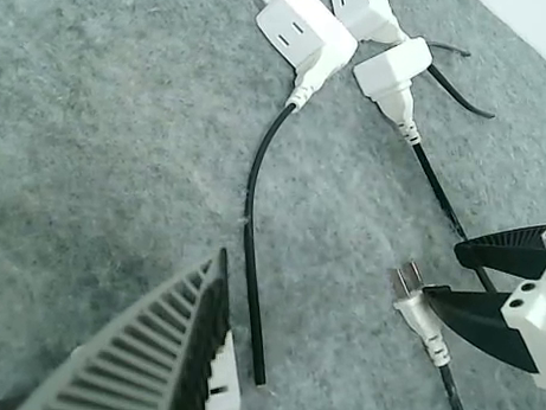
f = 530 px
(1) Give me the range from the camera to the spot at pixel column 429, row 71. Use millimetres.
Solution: 384 millimetres.
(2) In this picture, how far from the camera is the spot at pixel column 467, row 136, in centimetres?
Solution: 39.9 centimetres.
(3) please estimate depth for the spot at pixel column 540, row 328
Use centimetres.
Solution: 20.2 centimetres.
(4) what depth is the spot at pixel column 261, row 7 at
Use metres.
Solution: 0.287 metres.
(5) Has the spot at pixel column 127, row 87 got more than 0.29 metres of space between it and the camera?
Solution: No.
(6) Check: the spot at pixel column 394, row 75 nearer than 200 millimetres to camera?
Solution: No.
